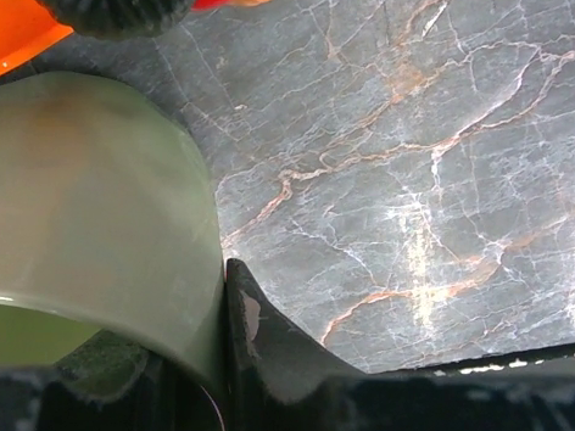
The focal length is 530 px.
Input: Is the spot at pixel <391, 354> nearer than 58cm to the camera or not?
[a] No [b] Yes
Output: [b] Yes
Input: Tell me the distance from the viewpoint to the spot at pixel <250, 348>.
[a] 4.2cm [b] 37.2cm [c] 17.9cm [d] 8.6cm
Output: [d] 8.6cm
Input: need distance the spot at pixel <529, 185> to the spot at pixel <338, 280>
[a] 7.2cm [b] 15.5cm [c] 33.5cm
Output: [a] 7.2cm
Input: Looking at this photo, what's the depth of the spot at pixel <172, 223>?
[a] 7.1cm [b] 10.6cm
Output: [b] 10.6cm
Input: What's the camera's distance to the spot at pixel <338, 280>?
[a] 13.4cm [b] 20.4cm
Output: [b] 20.4cm
